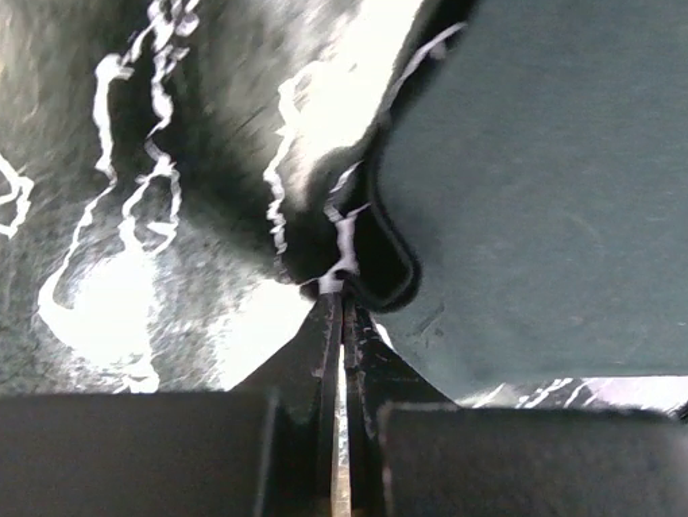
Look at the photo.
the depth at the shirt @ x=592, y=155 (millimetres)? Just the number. 160
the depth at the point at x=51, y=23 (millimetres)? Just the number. 83
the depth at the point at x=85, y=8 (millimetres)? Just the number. 83
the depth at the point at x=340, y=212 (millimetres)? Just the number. 133
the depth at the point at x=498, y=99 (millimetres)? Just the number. 132
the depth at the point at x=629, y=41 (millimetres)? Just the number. 134
